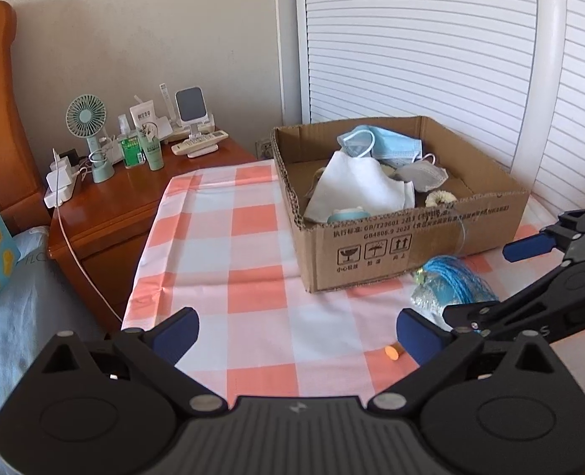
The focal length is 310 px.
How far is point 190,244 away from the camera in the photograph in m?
0.35

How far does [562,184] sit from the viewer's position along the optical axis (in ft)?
1.18

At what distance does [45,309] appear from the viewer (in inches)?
15.93

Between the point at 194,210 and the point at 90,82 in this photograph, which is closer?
the point at 194,210

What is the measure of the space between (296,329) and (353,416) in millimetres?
209

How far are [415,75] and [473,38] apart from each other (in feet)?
0.59

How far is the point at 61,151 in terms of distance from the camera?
70.0 cm

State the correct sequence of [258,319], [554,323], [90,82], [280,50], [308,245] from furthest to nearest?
[280,50] → [90,82] → [258,319] → [308,245] → [554,323]

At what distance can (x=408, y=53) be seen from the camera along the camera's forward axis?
569 millimetres

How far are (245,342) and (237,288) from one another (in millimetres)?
62

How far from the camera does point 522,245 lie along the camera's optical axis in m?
0.22

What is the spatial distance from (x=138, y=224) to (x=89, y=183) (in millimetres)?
252

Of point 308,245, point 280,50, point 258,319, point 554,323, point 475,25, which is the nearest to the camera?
point 554,323

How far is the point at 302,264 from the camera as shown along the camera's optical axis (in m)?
0.27

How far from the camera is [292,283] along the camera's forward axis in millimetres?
298

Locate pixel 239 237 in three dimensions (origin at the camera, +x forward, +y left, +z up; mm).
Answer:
(356, 61, 0)

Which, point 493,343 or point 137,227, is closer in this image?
point 493,343

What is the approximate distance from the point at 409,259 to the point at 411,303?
0.04 metres

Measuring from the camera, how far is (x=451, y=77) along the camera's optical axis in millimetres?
510

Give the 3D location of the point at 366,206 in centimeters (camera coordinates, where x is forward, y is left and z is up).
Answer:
(33.0, -8.0, 3.3)

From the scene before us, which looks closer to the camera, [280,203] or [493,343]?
[493,343]

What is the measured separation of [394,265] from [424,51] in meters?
0.52

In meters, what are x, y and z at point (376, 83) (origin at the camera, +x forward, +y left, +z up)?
(0.695, -0.210, 0.387)
